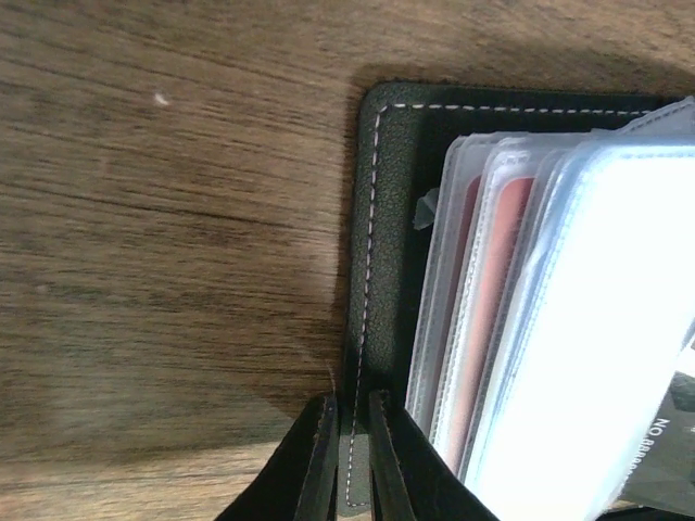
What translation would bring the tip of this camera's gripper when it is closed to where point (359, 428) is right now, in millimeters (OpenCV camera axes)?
(1, 3, 2)

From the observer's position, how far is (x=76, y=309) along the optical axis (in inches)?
2.70

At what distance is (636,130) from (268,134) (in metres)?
0.069

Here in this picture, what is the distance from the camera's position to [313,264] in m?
0.077

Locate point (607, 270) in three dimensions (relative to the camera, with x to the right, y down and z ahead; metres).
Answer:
(0.044, 0.001, 0.072)

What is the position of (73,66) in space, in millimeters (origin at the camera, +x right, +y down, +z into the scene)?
(-36, -25, 54)

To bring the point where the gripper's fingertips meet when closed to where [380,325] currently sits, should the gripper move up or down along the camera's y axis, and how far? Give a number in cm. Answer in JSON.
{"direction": "up", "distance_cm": 2.3}

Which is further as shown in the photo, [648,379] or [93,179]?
[648,379]

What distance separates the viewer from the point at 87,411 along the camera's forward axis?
3.06 inches

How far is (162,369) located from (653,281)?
0.091m

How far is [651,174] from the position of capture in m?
0.065

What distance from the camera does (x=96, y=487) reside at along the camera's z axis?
0.284ft

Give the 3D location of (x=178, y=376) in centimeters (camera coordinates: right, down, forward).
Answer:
(-3.3, 2.1, 8.0)

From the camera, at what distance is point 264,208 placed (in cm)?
7.0

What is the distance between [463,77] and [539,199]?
0.077 ft

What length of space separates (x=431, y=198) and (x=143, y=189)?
4.7cm

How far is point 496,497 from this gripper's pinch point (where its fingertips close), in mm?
39

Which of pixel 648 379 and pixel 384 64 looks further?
pixel 648 379

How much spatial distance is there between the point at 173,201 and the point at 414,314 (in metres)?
0.050

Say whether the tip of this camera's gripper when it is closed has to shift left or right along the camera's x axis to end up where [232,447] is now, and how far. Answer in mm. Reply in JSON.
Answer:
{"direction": "left", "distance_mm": 27}

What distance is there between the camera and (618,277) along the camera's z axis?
0.240 ft

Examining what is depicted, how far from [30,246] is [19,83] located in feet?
0.075

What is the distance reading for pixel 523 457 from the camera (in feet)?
0.307

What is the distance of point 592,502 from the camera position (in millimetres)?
111
